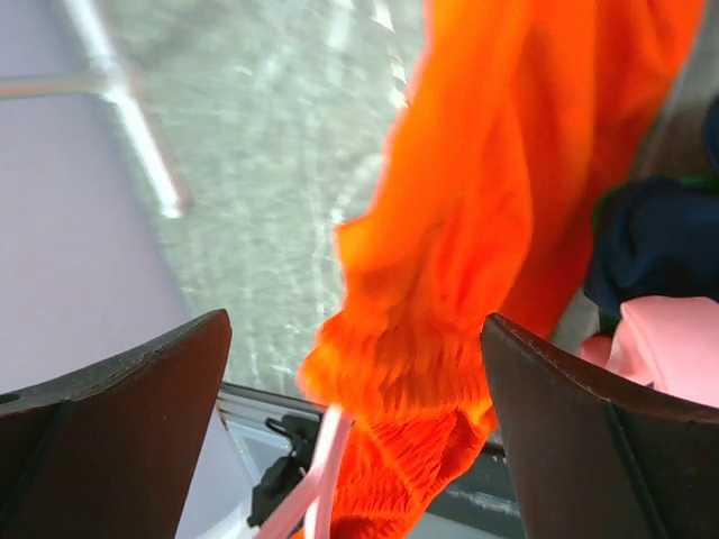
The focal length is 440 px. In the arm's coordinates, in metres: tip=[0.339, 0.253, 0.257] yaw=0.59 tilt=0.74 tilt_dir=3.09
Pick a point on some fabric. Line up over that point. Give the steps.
Fabric: at (657, 225)
Spot straight below the gripper: (557, 174)
Gap right in the picture ≈ 0.072 m
Gap up in the picture ≈ 0.006 m, ignoring height (the point only appears below the landing spot because of the viewpoint)
Picture right, in the arm's axes = (cos(yaw), sin(yaw)) = (cos(0.59), sin(0.59)) = (0.831, 0.556)
Picture up, in the arm's axes = (-sin(yaw), cos(yaw)) = (-0.556, 0.831)
Move = gap right * picture right + gap up * picture up = 0.072 * (0.831, 0.556) + 0.006 * (-0.556, 0.831) = (0.056, 0.045) m
Target = tip + move = (0.339, 0.253) + (0.056, 0.045) = (0.395, 0.298) m
Length of the move = sqrt(0.056^2 + 0.045^2) = 0.072 m
Lined up before the move (within 0.02 m)? 0.072 >= 0.02, so no
